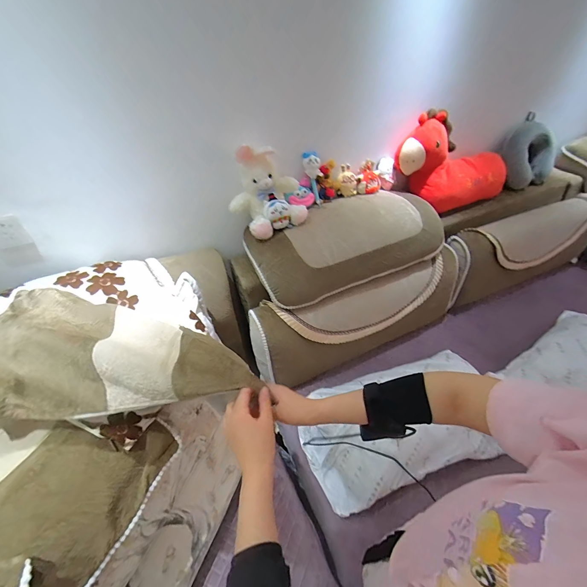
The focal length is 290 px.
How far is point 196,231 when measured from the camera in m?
1.102

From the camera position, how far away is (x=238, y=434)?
15.63 inches

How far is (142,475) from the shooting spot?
571mm

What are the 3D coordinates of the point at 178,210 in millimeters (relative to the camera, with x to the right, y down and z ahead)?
(-416, -300, 1044)

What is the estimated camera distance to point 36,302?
2.087 ft

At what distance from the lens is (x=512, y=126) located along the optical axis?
1449mm

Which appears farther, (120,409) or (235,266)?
(235,266)

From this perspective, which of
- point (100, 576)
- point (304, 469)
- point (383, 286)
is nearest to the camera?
point (100, 576)

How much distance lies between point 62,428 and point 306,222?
836 millimetres

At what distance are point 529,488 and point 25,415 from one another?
721 mm

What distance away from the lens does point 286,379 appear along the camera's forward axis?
1.058m

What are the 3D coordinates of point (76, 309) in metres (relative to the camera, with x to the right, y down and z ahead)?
(-0.470, 0.035, 0.625)

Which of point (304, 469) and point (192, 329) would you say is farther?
point (304, 469)

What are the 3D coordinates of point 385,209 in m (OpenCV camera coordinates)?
(0.338, -0.308, 1.061)

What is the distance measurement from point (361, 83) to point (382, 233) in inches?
22.19

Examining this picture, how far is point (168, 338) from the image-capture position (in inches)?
21.86

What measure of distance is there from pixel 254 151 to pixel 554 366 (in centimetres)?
119.1

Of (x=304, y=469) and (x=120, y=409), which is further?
(x=304, y=469)

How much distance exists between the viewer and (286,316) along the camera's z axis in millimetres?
973

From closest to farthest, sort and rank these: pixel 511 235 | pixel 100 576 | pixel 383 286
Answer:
pixel 100 576, pixel 383 286, pixel 511 235

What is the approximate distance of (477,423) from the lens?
0.361 m

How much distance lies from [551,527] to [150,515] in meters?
0.683

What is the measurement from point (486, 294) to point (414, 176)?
688mm
